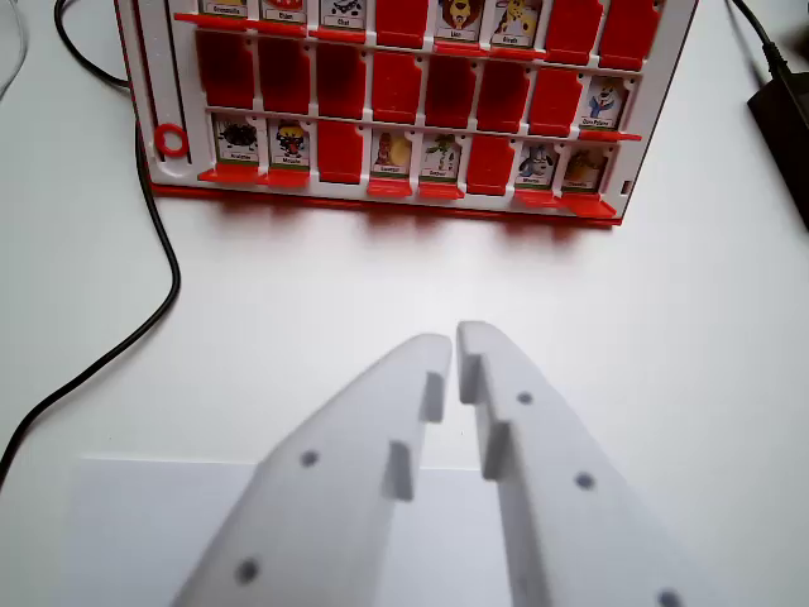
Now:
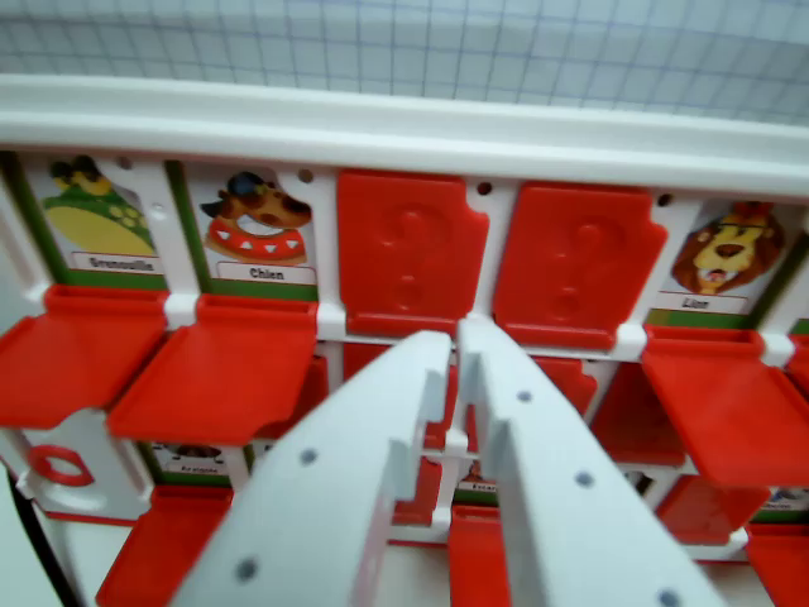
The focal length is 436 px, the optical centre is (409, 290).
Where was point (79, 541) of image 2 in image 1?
[165, 209]
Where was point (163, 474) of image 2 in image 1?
[220, 159]
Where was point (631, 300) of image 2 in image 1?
[424, 20]
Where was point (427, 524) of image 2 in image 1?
[357, 183]
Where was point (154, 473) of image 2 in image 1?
[216, 158]
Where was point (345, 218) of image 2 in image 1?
out of view
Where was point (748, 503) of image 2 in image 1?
[505, 161]
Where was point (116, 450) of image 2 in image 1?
[205, 123]
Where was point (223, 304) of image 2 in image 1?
[269, 25]
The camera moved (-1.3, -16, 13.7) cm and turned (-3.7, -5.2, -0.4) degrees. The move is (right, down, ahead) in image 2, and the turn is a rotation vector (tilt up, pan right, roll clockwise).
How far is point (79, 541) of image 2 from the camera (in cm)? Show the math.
In image 1: (165, 209)
Lens distortion: small
Without the rotation = (165, 209) rotated by (3.7, 5.2, 0.4) degrees = (212, 182)
Disparity in y = 182 − 541 = -359 px
Pixels from centre = 182 − 290 = -108 px
Depth = (focal length × move down − pixels from centre × move ahead) / disparity = (436 × (-16) − (-108) × 13.7) / (-359) = (-6976 − (-1479.6)) / (-359) = -5496.4 / (-359) = 15.3 cm
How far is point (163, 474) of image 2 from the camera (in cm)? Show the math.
In image 1: (220, 159)
Lens distortion: small
Without the rotation = (220, 159) rotated by (3.7, 5.2, 0.4) degrees = (263, 132)
Disparity in y = 132 − 474 = -342 px
Pixels from centre = 132 − 290 = -158 px
Depth = (focal length × move down − pixels from centre × move ahead) / disparity = (436 × (-16) − (-158) × 13.7) / (-342) = (-6976 − (-2164.6)) / (-342) = -4811.4 / (-342) = 14.1 cm
